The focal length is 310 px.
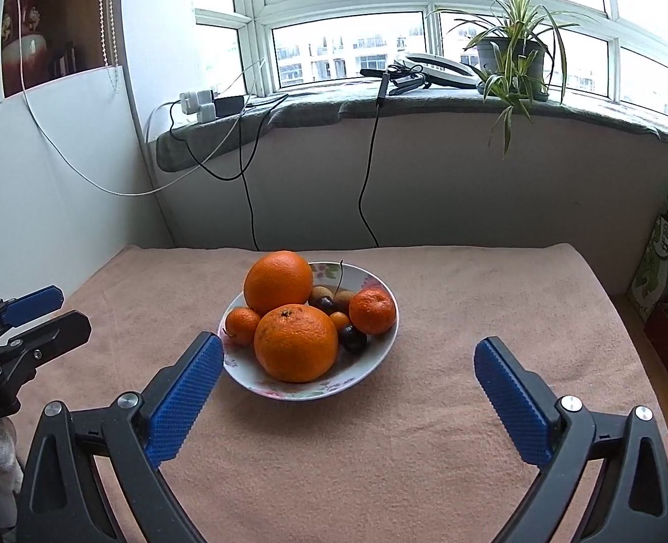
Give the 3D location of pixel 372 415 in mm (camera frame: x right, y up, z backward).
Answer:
(30, -118, -228)

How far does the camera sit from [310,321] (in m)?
0.247

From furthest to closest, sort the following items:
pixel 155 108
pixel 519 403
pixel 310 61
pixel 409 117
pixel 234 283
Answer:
pixel 310 61
pixel 155 108
pixel 409 117
pixel 234 283
pixel 519 403

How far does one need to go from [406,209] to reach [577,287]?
1.039 ft

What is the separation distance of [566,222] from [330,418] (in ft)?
1.824

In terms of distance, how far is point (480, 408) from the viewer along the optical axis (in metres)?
0.211

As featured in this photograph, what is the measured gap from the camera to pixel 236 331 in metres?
0.270

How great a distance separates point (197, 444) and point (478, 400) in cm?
24.0

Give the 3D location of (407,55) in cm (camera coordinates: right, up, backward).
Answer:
(19.8, 58.8, -66.9)

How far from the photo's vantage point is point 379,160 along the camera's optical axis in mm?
479

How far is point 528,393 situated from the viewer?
0.069 meters

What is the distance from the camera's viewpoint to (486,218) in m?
0.498

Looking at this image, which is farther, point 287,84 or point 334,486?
point 287,84

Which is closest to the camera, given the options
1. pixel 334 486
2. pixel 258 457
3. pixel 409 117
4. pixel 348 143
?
pixel 334 486

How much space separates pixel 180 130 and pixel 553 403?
2.212ft

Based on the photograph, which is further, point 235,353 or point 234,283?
point 234,283

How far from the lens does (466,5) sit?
0.739 metres

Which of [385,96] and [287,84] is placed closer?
[385,96]

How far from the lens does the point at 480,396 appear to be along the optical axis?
220mm

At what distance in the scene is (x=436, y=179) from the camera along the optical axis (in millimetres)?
476

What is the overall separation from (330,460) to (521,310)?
0.243 metres

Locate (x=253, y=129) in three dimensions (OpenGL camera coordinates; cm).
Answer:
(-14.6, 24.7, -48.7)

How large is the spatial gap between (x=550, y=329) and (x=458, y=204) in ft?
0.977
